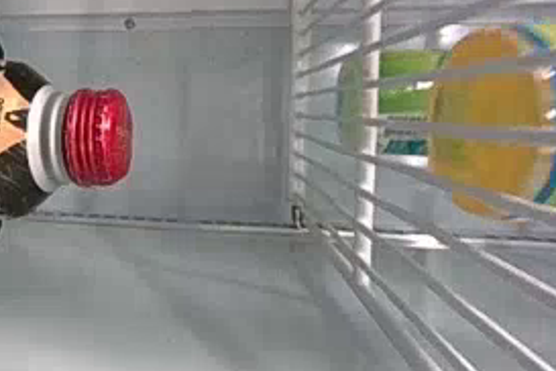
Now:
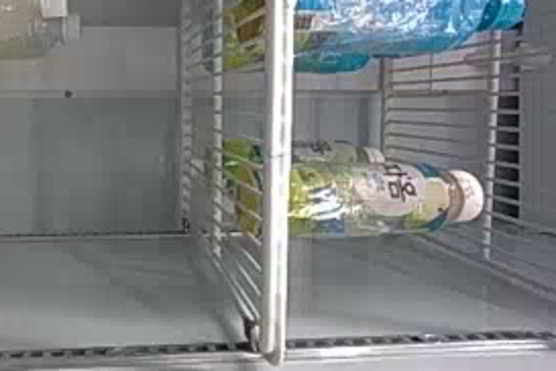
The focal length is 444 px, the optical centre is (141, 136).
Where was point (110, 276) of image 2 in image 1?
[165, 285]
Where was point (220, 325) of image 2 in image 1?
out of view
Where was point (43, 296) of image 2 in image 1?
[38, 309]
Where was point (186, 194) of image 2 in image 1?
[299, 167]
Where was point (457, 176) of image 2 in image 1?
out of view
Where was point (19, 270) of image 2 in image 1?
[25, 262]
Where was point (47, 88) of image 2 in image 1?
[98, 12]
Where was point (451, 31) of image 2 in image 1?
out of view
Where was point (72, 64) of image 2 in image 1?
out of view
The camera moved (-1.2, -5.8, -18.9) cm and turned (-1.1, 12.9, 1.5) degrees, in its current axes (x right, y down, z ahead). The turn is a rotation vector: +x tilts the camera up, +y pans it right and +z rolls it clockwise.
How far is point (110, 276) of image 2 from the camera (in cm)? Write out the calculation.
Same point in image 1: (165, 285)
Lens distortion: small
Without the rotation = (165, 285) rotated by (1.1, -12.9, -1.5) degrees = (68, 278)
Shift in x = 68 - 110 = -42 px
Pixels from centre = 68 - 141 = -73 px
Depth = (focal length * move right - pixels from centre * move ahead) / shift = (444 * (-1.2) - (-73) * (-18.9)) / (-42) = (-532.8 - 1379.7) / (-42) = -1912.5 / (-42) = 45.5 cm
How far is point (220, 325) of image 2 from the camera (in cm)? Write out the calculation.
Same point in image 1: out of view, so can't triangulate
Estimated depth ≈ 34.5 cm
